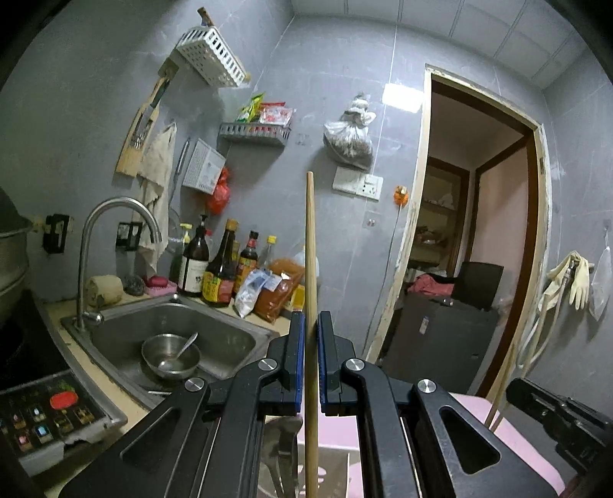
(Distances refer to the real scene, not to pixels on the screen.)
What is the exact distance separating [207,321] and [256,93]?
3.113 ft

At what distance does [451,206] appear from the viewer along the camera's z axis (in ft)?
6.226

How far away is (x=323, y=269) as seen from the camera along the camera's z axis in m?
0.820

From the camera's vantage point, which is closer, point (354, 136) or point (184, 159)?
point (184, 159)

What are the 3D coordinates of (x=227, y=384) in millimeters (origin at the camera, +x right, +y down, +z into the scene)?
(-29, 46, 74)

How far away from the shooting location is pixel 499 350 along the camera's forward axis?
2.632ft

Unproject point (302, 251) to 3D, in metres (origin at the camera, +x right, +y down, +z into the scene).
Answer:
(-0.018, -0.023, 0.764)

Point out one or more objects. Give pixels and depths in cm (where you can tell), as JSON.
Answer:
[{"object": "long wooden chopstick", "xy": [310, 237], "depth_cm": 15.8}, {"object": "steel sink", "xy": [230, 337], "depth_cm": 58.6}, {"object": "induction cooker", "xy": [42, 418]}, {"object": "doorway", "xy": [479, 249], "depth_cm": 153.7}, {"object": "curved faucet", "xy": [85, 255]}, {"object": "spoon", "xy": [187, 344], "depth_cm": 56.2}]

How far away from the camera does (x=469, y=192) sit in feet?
5.872

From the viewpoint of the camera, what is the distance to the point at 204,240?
702 mm

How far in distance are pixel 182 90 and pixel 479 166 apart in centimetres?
231.5

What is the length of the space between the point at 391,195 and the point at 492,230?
124.3cm

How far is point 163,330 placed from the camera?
22.13 inches

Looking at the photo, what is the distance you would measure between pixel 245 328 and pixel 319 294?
1.043ft

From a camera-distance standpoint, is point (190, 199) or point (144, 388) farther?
point (190, 199)

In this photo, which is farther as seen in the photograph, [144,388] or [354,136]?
[354,136]

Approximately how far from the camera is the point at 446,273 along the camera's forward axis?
6.128 feet

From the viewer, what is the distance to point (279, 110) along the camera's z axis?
77.0 centimetres
